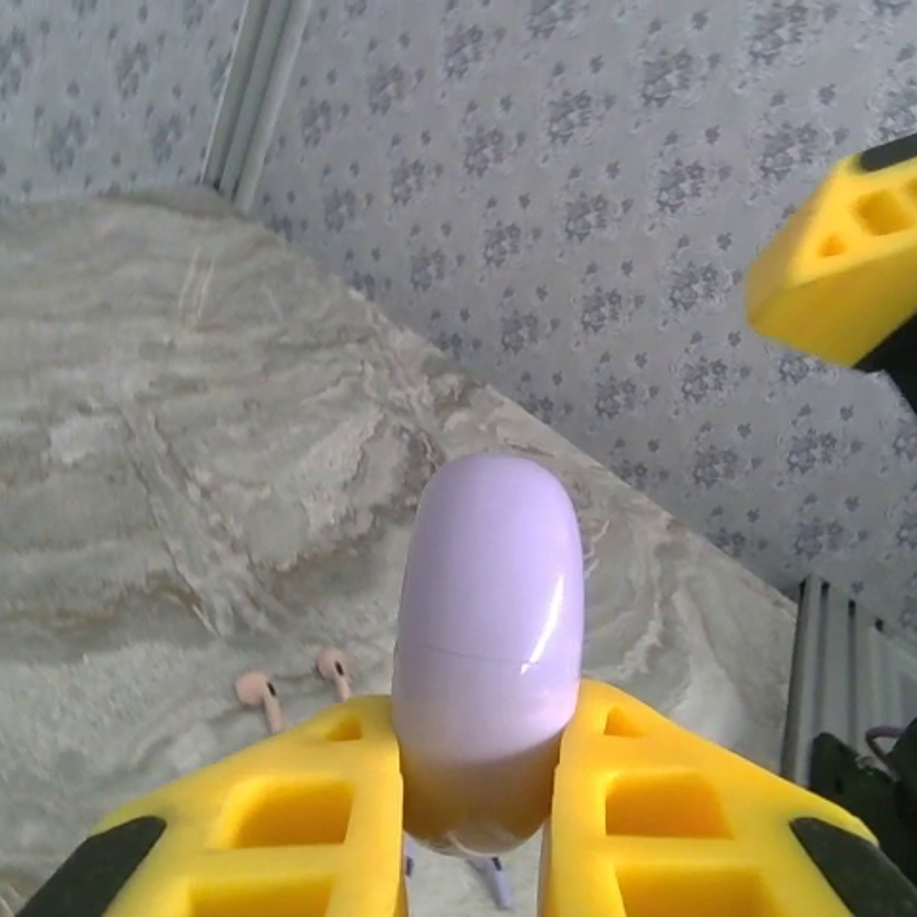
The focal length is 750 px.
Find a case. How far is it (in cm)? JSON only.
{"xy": [490, 629], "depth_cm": 7.4}
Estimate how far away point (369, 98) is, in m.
0.729
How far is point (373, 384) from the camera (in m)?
0.625
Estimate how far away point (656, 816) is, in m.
0.069
